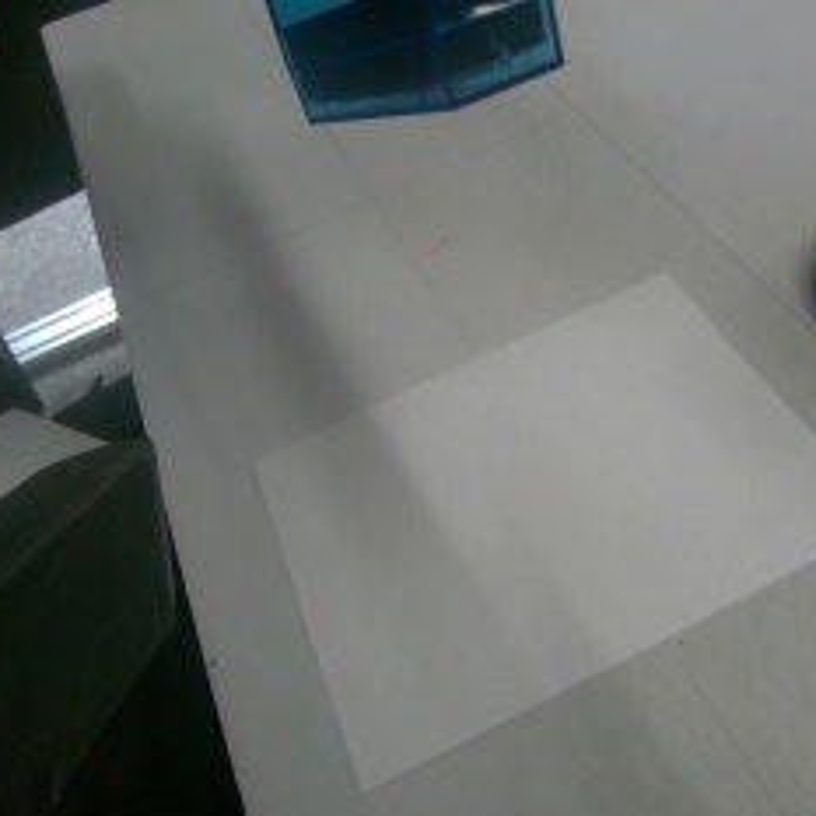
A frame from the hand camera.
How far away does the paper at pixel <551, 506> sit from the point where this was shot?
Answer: about 21.2 cm
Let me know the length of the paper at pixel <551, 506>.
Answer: about 14.6 cm
